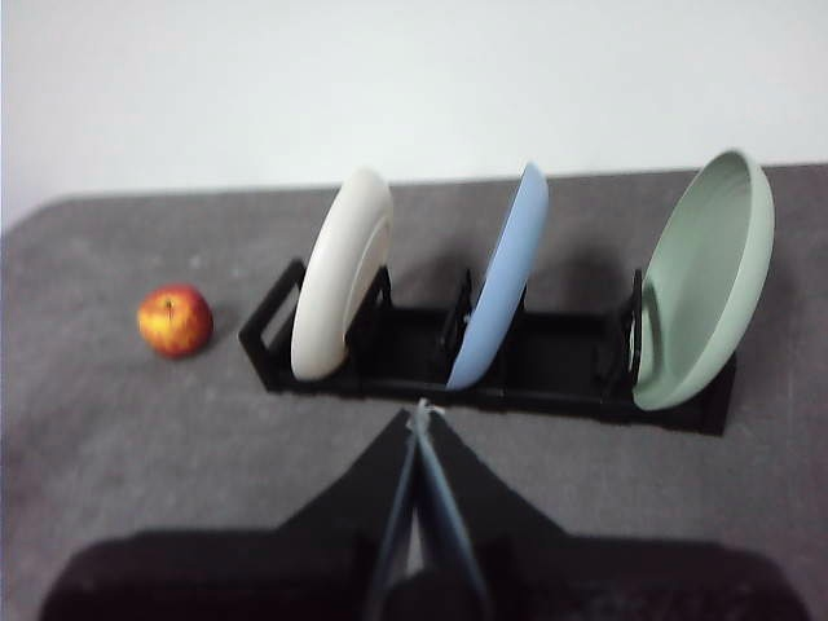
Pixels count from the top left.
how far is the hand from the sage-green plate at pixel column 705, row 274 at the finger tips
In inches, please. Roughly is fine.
Around 15 in
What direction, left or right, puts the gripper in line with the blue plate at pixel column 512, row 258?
Right
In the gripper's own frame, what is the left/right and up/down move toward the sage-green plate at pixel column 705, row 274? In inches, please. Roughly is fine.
Right: 9 in, down: 3 in
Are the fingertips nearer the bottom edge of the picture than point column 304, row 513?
No
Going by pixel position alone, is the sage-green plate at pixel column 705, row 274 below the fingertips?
No
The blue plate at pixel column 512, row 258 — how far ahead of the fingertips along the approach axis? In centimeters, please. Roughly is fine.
Around 25 cm
